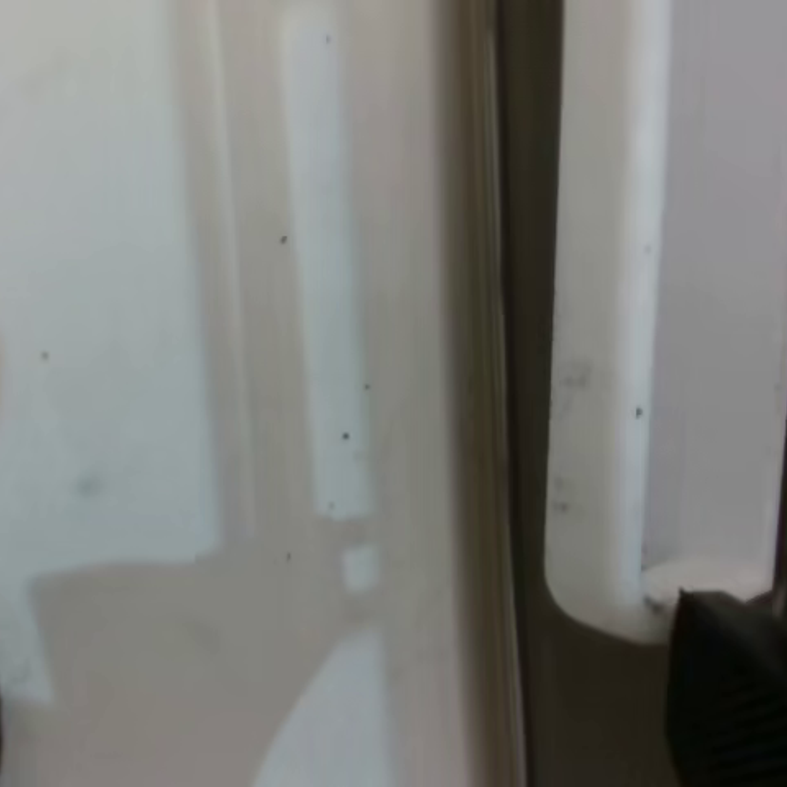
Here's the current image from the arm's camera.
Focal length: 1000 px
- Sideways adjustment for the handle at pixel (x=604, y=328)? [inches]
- right by 1.3 in
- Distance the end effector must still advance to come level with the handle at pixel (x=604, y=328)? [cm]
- 1.0 cm
